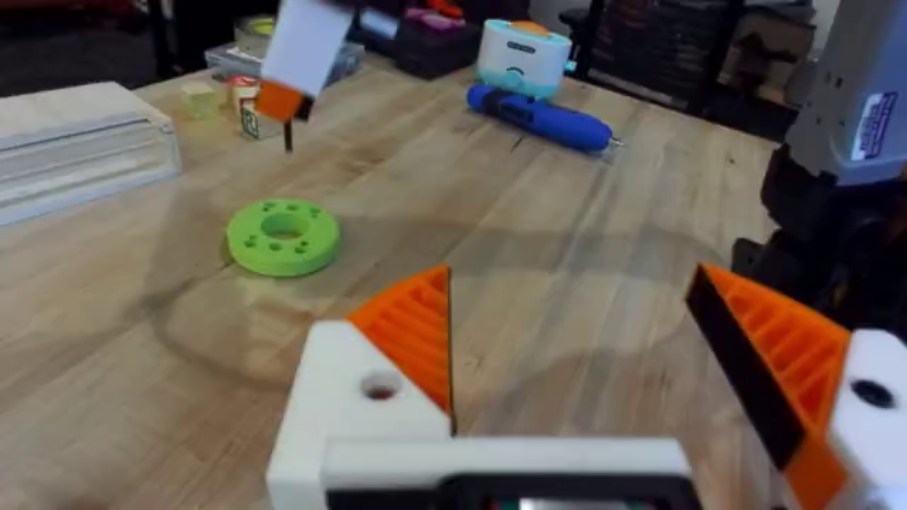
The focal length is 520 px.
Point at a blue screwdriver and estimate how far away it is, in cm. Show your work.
Position in the image: (561, 125)
Opposite edges: (468, 94), (611, 141)
Span in the image = √((611 − 468)² + (141 − 94)²) = 151 px
True span ≈ 20.4 cm
Distance = focal length × true span / span in the image = 520 × 20.4 / 151 = 70.3 cm
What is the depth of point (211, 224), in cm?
44.3
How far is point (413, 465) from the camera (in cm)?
10.3
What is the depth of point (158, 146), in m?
0.476
